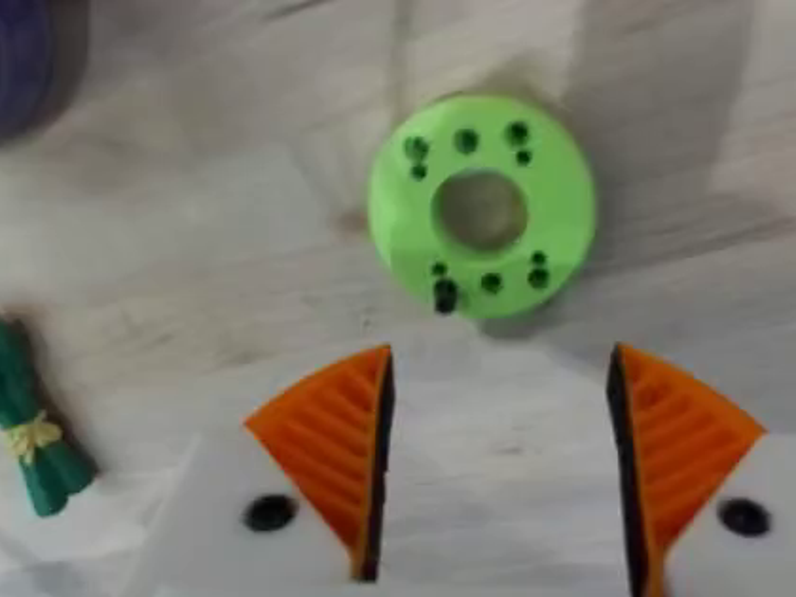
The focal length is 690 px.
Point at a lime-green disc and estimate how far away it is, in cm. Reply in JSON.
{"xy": [478, 135], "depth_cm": 26.0}
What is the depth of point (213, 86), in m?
0.279
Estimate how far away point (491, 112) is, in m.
0.251
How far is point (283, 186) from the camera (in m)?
0.292
